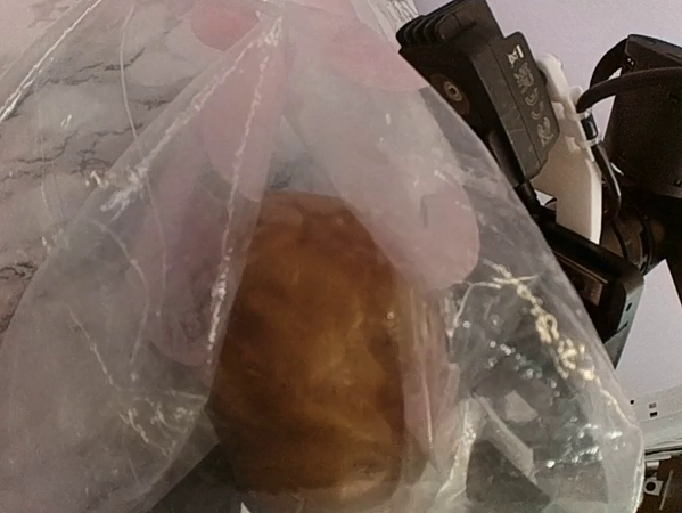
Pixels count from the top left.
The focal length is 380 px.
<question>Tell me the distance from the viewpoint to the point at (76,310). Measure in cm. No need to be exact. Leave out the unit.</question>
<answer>8</answer>
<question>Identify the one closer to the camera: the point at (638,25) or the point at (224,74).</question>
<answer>point at (224,74)</answer>
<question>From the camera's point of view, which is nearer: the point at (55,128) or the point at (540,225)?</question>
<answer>point at (55,128)</answer>
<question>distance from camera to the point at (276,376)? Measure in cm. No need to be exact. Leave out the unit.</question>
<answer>8</answer>
